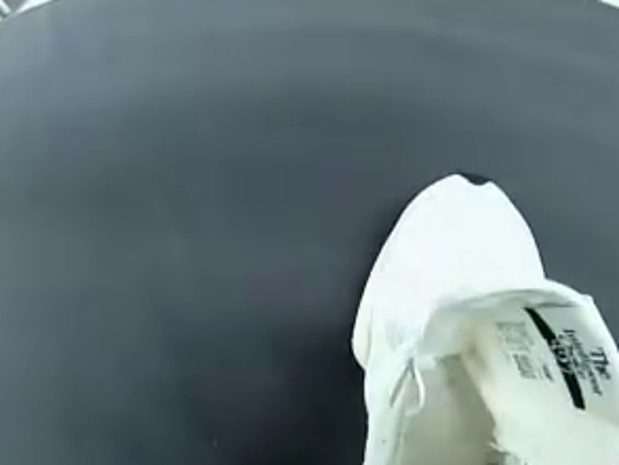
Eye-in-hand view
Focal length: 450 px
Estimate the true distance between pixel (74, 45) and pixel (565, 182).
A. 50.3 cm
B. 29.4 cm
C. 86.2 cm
A
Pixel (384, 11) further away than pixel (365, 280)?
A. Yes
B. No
A
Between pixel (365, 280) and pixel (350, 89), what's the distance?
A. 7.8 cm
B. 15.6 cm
B
